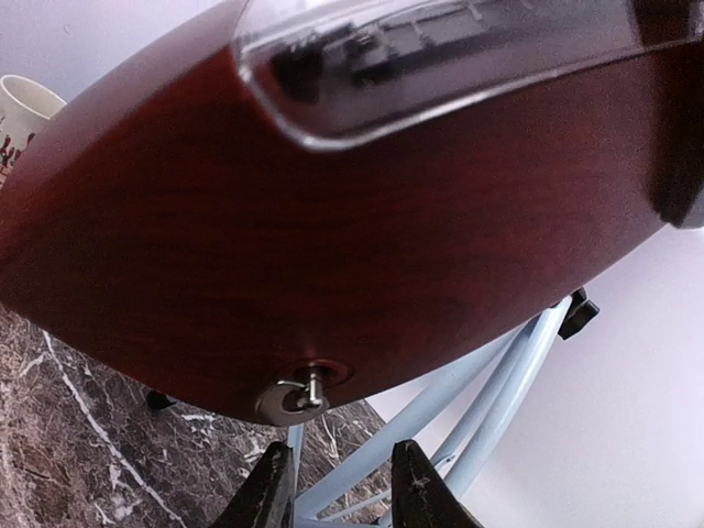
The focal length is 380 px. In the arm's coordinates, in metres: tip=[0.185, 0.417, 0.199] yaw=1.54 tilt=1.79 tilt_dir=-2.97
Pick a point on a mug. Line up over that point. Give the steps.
Mug: pixel (33, 114)
Going straight down, the gripper lands at: (343, 456)
Offset right in the image ≈ -0.295 m
Offset up in the image ≈ 0.150 m
Image right, in the arm's axes = (cos(yaw), sin(yaw)) = (cos(1.54), sin(1.54)) = (0.031, 1.000)
Image up, in the arm's axes = (-sin(yaw), cos(yaw)) = (-1.000, 0.031)
Move = offset right · image right + offset up · image up = -0.295 · (0.031, 1.000) + 0.150 · (-1.000, 0.031) = (-0.159, -0.290) m
Target = tip + move = (0.185, 0.417) + (-0.159, -0.290) = (0.026, 0.127) m
Length of the move = √((-0.159)² + (-0.290)²) = 0.331 m
Lined up before moving (within 0.02 m)? 0.331 ≥ 0.02, so no
